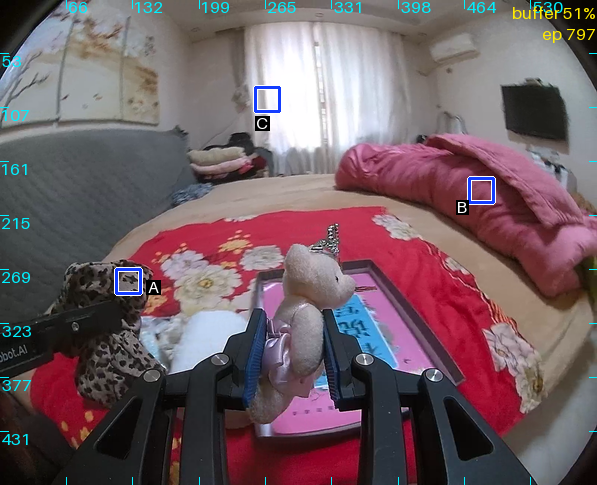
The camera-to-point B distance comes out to 19.6 inches.
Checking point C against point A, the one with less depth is point A.
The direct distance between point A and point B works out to 31.4 inches.
